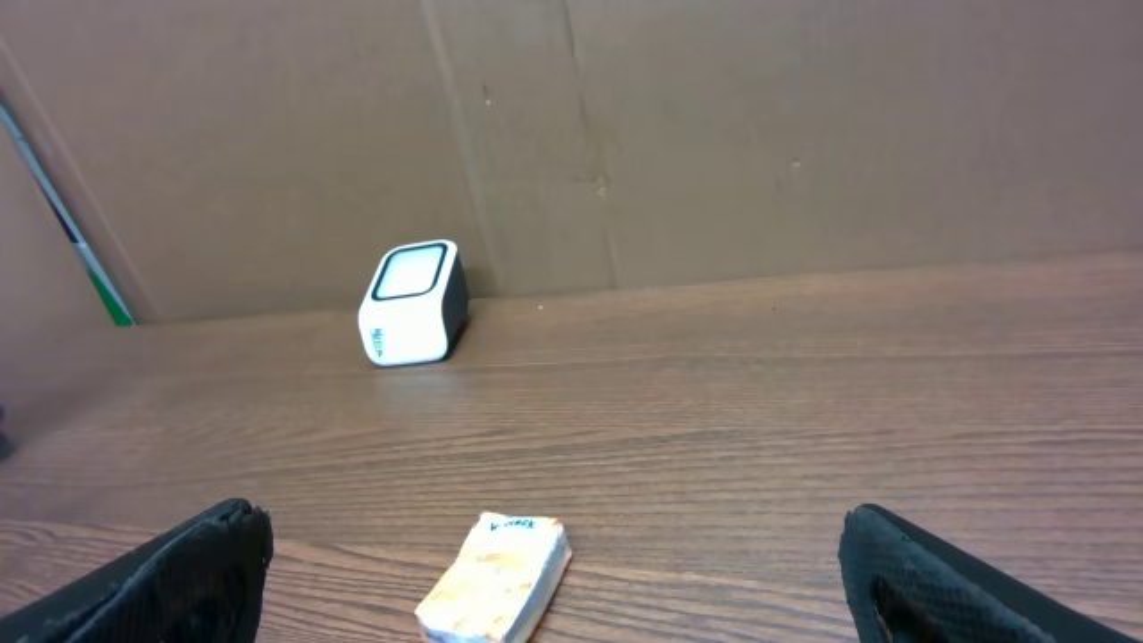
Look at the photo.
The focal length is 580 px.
* **distance camera to the packet:** 0.291 m
* **the packet at pixel (495,576) ↔ the scanner at pixel (413,306) distance:** 0.326 m
* **estimated width of the scanner:** 0.116 m
* **range to the scanner:** 0.561 m
